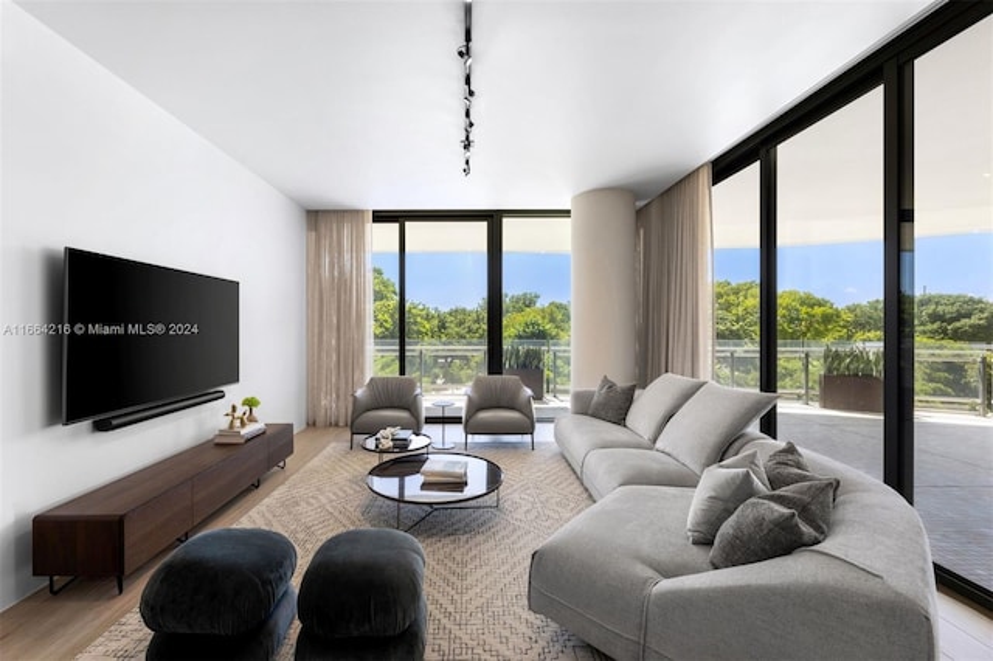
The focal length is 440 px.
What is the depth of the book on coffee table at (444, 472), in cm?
290.6
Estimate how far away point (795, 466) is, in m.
1.898
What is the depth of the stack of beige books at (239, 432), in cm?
339.8
